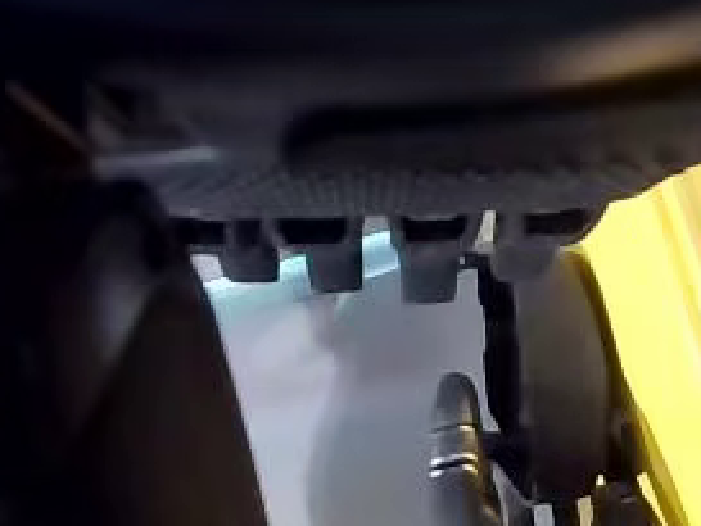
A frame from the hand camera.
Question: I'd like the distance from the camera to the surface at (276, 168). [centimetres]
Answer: The distance between the lens and the surface at (276, 168) is 6.5 cm.

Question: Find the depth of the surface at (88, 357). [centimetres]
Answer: The surface at (88, 357) lies at roughly 4.8 cm from the camera.

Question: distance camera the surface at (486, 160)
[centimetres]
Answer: The distance from the camera to the surface at (486, 160) is 6.3 cm.

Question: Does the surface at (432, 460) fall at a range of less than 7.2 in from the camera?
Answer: No.

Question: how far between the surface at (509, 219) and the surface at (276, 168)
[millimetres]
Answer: Taking depth into account, the surface at (509, 219) and the surface at (276, 168) are 41 mm apart.

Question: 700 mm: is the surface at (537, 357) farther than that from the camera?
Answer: No.

